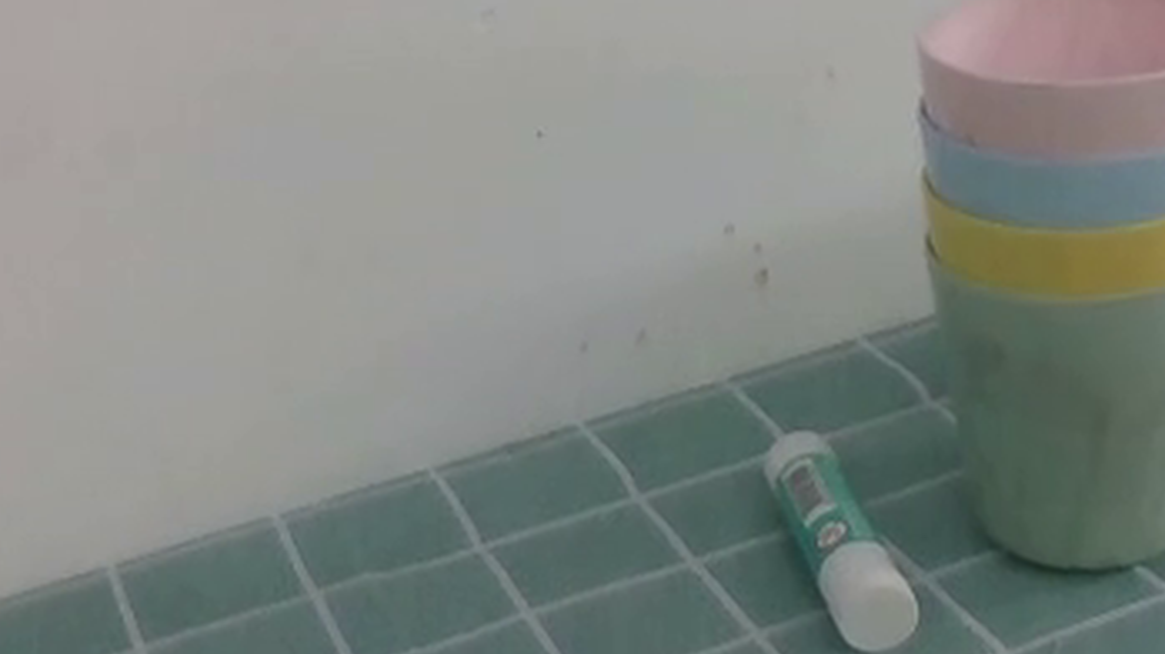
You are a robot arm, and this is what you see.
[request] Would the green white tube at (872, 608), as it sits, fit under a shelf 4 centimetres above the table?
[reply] Yes
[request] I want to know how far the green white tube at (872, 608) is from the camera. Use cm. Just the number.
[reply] 51.9
